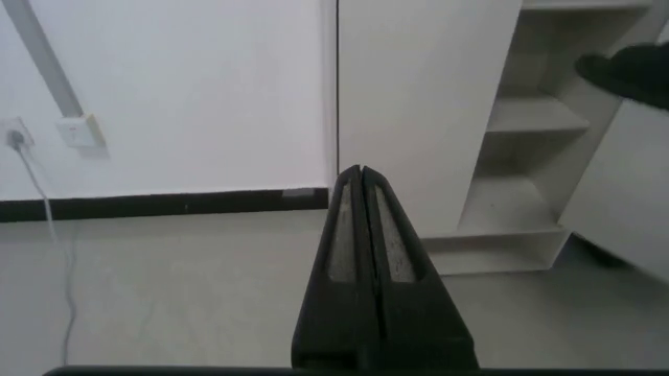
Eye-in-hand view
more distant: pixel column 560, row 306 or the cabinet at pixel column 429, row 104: pixel column 560, row 306
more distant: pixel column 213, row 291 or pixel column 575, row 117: pixel column 213, row 291
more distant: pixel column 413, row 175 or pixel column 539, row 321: pixel column 539, row 321
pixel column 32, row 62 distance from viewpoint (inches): 30.6
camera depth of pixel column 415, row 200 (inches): 28.5
